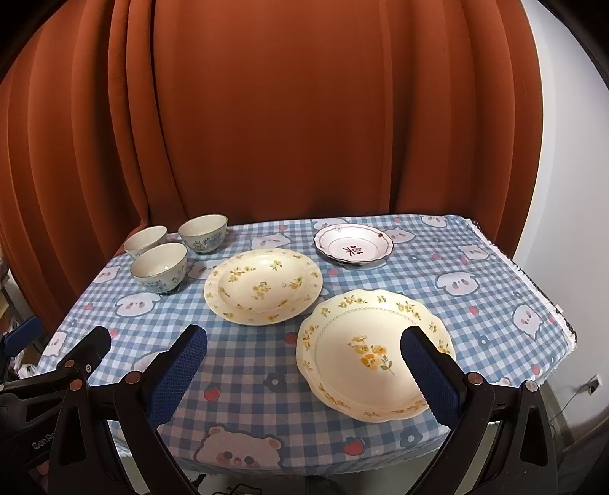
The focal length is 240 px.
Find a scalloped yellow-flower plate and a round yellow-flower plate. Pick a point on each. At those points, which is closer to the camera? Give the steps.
Scalloped yellow-flower plate: at (371, 348), depth ≈ 30.0 cm
Round yellow-flower plate: at (263, 285), depth ≈ 42.8 cm
Comparison: 30.0 < 42.8
Closer: scalloped yellow-flower plate
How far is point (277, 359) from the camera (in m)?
0.300
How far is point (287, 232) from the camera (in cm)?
62.1
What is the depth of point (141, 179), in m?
0.514
